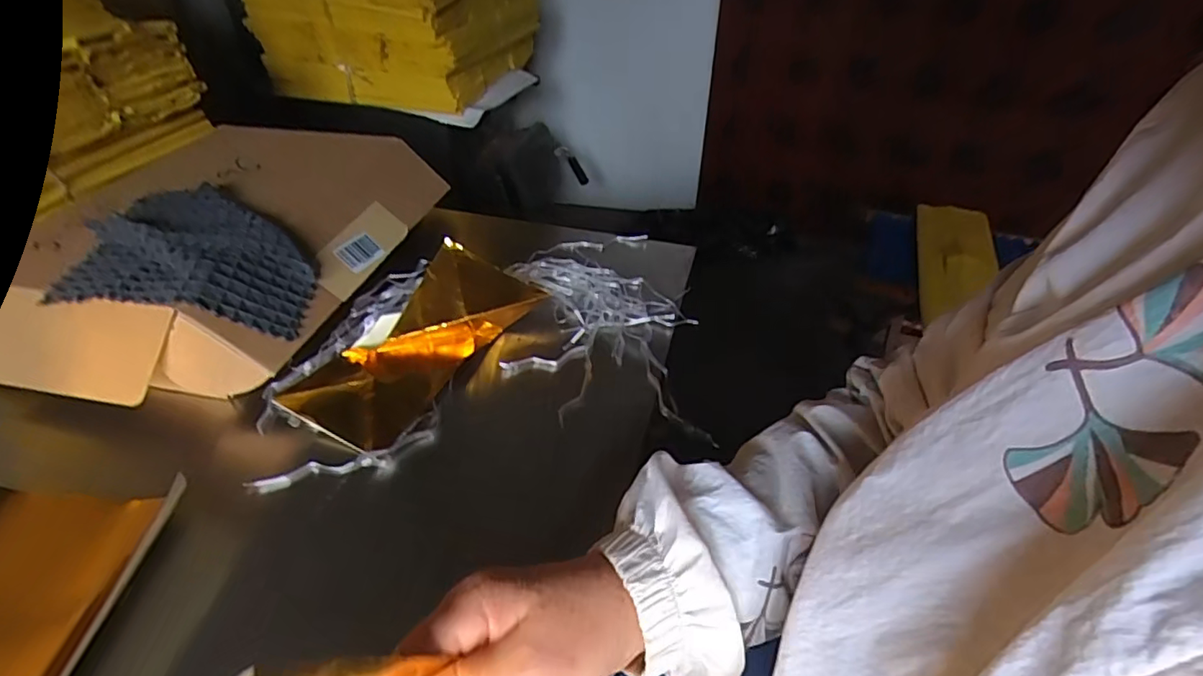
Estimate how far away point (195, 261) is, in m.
0.470
